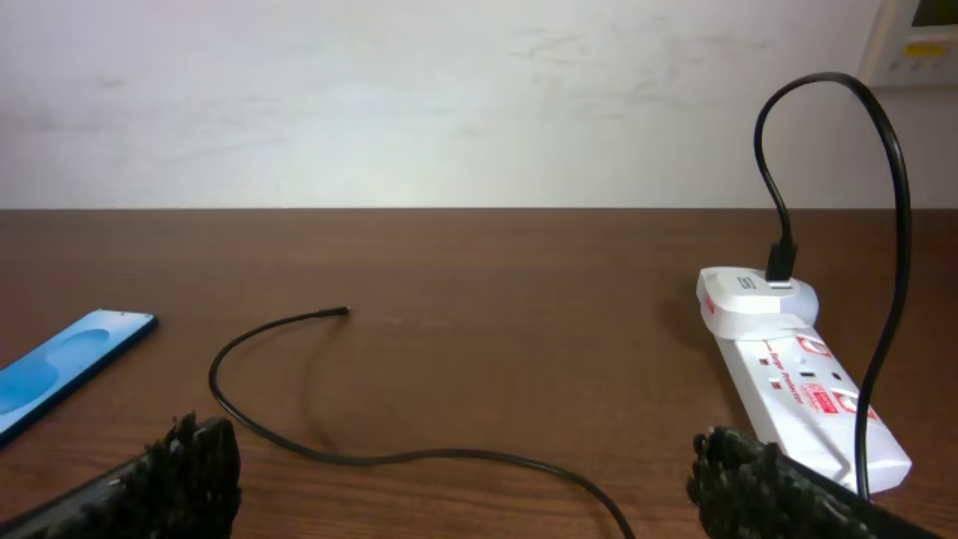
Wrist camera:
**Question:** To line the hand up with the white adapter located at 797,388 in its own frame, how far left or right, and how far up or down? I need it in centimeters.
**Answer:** Aligning the claw with the white adapter located at 797,388 in the end effector's frame takes 19.9 centimeters to the right and 12.1 centimeters down.

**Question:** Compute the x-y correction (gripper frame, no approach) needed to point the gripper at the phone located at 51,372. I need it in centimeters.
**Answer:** In the end effector's frame, pointing the fingers straight at the phone located at 51,372 calls for a shift of 33.4 centimeters to the left and 16.0 centimeters down.

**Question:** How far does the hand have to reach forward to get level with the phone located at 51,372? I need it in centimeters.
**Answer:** In the pointing direction, the distance still to close between the jaws and the phone located at 51,372 is 23.5 centimeters.

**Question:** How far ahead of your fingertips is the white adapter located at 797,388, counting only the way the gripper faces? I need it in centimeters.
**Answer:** In the gripper's forward direction, the gap from the tips to the white adapter located at 797,388 measures 17.0 centimeters.

